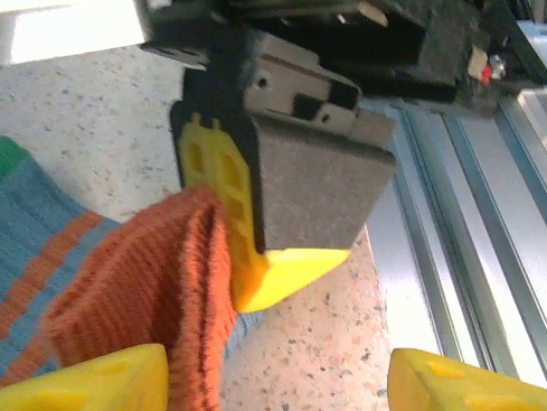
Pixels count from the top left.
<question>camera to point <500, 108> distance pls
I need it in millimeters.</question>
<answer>249 mm</answer>
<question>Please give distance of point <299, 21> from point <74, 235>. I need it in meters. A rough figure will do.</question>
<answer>0.13 m</answer>
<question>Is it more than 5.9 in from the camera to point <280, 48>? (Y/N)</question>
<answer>N</answer>
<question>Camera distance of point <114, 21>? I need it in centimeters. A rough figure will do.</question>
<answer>9 cm</answer>
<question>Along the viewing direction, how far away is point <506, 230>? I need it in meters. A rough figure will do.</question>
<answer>0.20 m</answer>
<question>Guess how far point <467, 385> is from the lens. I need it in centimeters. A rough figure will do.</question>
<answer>7 cm</answer>
